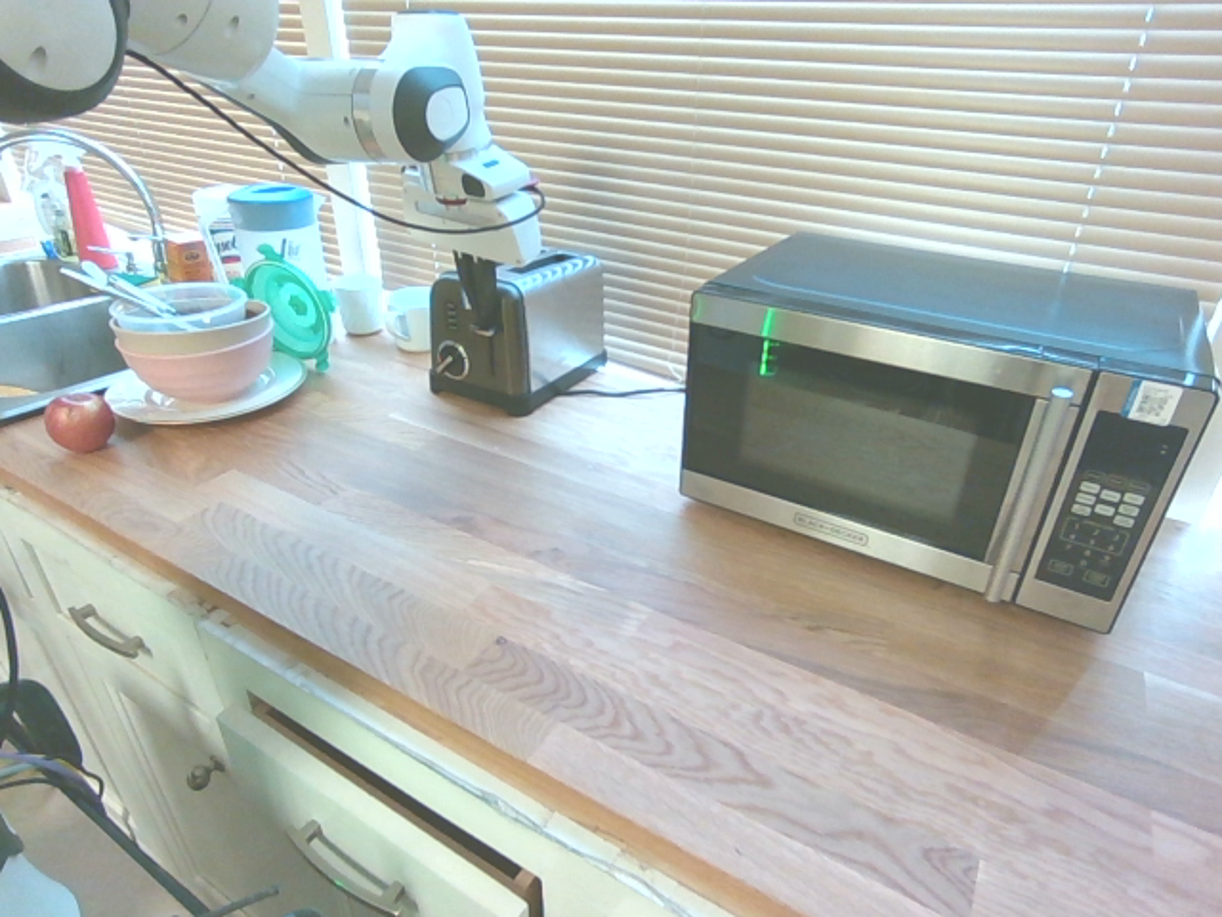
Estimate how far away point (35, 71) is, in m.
0.358
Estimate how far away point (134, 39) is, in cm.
48.4
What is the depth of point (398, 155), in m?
0.725
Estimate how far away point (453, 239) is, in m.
0.900
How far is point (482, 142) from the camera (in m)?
0.816
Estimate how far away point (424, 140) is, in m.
0.713
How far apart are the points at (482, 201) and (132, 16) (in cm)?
38.7
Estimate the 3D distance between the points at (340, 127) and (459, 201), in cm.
15.6
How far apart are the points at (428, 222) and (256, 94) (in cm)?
26.6
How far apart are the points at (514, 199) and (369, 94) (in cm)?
17.8
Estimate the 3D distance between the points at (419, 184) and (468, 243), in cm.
9.1
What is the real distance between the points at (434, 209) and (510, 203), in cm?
13.5
